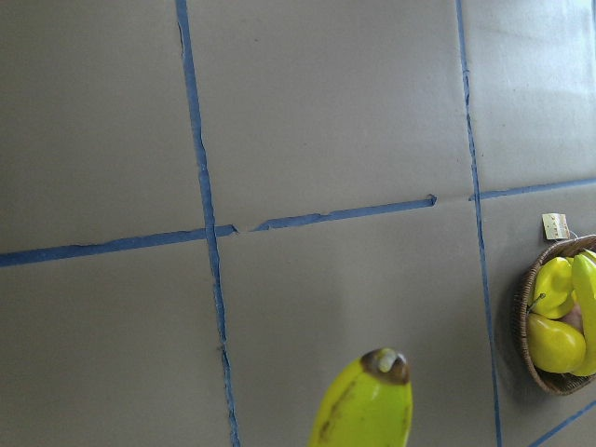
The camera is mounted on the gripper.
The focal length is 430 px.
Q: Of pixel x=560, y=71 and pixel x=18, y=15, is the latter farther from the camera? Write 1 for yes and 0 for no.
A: 0
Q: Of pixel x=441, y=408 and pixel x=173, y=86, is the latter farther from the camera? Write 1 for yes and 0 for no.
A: 0
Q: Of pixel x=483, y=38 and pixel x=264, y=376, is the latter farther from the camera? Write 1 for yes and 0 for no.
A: 0
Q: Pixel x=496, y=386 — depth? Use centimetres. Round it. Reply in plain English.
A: It's 62 cm away.
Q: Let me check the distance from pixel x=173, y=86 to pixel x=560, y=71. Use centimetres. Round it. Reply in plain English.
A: Around 67 cm, point to point.
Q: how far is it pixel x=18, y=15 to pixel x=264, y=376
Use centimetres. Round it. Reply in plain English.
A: That's roughly 37 cm.
